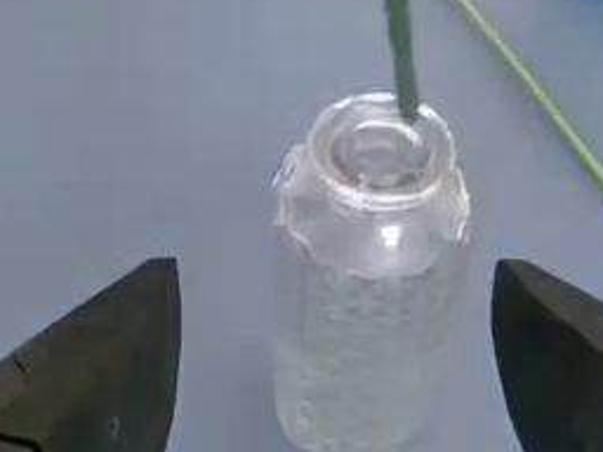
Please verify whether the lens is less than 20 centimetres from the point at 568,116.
No
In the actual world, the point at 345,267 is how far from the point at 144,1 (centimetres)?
About 30.0 centimetres, straight-line.
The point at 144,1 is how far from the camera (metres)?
It's about 0.430 metres away.
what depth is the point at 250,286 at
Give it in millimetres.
318 millimetres.
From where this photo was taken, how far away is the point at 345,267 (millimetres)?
The depth is 186 millimetres.
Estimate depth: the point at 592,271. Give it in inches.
Looks like 12.8 inches.
